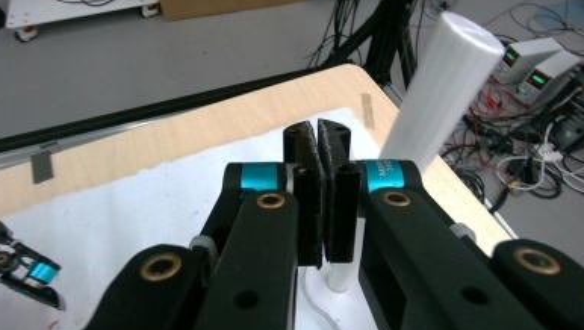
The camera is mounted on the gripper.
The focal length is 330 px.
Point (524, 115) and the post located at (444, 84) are 1.5 m apart.
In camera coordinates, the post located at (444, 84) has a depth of 0.1 m.
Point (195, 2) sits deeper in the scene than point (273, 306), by 1.5 m.
